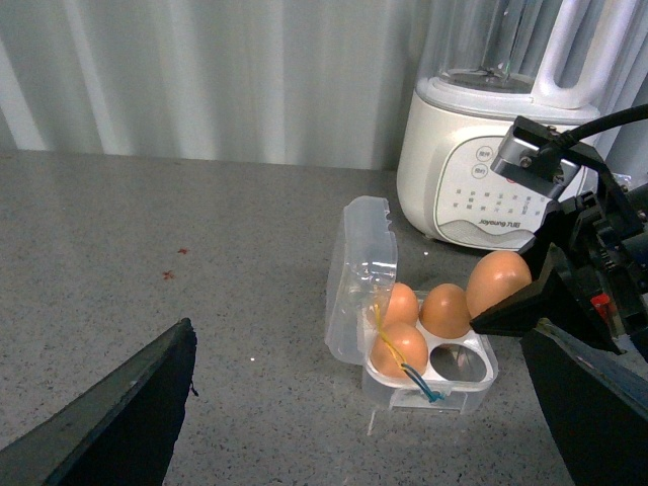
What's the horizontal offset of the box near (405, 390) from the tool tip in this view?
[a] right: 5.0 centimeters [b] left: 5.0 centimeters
[a] right: 5.0 centimeters
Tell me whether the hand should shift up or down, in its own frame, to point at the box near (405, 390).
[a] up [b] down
[b] down
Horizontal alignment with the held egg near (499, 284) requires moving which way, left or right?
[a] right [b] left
[a] right
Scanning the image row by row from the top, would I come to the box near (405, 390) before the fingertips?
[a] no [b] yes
[a] no
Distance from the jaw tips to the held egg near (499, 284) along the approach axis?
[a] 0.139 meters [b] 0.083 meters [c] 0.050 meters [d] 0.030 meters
[a] 0.139 meters
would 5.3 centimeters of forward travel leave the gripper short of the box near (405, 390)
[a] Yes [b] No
[a] Yes
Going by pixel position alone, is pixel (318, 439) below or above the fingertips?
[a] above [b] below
[b] below
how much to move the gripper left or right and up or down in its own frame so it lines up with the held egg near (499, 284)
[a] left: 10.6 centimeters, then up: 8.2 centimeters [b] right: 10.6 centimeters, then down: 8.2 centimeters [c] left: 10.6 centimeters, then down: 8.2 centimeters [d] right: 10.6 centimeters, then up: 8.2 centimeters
[b] right: 10.6 centimeters, then down: 8.2 centimeters
